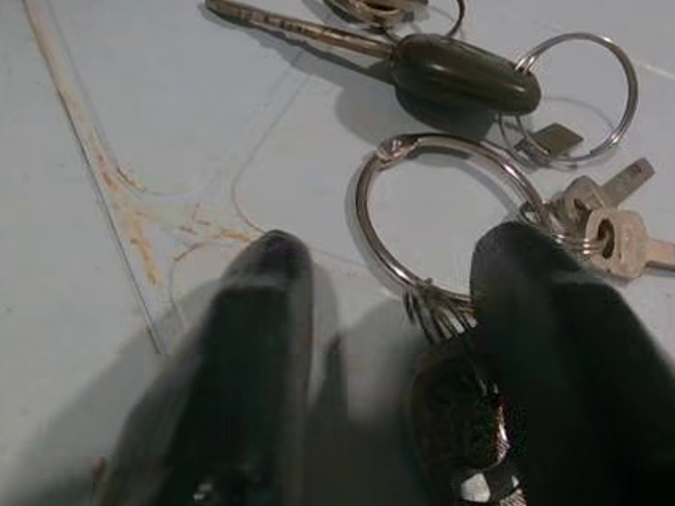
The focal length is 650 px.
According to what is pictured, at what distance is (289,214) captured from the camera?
0.412ft

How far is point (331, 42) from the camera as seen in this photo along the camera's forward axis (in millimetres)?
154

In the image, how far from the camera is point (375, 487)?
99 mm

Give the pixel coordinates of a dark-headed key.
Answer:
(463, 79)

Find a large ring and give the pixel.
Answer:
(452,211)

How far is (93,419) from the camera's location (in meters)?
0.09

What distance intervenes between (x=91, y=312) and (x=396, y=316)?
52mm

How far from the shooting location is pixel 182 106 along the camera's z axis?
0.13m

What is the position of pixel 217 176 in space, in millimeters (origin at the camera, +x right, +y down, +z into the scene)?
(-23, -15, 126)

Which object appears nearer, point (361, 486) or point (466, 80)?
point (361, 486)

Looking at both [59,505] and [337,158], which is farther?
[337,158]

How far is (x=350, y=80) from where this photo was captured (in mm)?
154

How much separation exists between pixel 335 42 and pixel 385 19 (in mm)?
21

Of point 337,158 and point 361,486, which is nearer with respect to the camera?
point 361,486

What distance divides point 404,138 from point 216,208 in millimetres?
47

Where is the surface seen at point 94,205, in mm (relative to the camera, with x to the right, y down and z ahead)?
(-43, -8, 115)

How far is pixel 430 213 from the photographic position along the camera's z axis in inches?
5.41

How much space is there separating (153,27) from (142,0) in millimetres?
10

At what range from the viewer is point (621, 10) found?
0.21 m
